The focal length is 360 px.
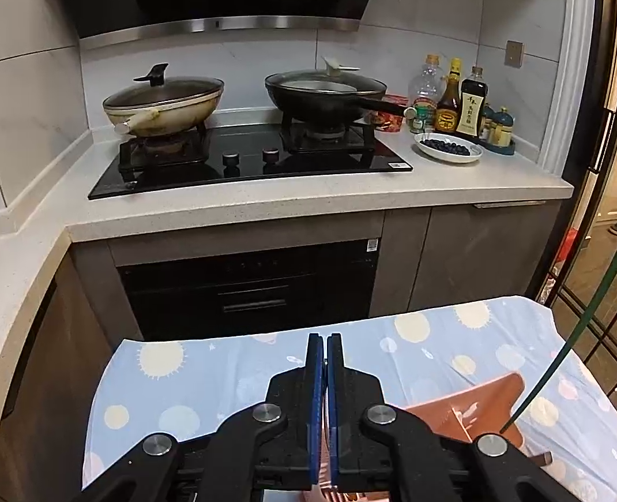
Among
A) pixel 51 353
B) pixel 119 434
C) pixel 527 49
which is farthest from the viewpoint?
pixel 527 49

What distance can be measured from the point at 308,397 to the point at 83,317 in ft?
2.45

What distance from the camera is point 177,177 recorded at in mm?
736

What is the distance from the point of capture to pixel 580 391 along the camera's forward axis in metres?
0.37

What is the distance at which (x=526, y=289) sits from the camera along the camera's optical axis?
110.1 centimetres

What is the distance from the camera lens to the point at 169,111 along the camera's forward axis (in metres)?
0.70

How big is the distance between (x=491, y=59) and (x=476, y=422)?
1.30 meters

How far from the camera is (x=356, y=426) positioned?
76 millimetres

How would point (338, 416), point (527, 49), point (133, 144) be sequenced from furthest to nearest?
point (527, 49) > point (133, 144) > point (338, 416)

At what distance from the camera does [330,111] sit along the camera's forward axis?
82.0 centimetres

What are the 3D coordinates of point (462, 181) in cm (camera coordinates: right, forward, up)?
(36.8, 78.4, 16.7)

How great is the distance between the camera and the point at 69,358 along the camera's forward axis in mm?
547

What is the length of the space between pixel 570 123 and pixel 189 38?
119.2 cm

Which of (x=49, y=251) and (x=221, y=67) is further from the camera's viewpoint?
(x=221, y=67)

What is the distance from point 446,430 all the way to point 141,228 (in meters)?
0.60

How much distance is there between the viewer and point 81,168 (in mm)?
822

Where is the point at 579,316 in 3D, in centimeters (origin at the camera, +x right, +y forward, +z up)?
(87.1, 88.9, -21.4)

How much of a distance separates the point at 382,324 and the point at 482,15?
1296 mm

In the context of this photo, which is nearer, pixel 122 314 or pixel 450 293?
pixel 122 314

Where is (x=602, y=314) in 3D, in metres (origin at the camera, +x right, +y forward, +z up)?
(0.935, 0.831, -0.204)

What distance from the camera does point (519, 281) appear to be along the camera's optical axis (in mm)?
1056

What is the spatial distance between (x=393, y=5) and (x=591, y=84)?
70.4 centimetres
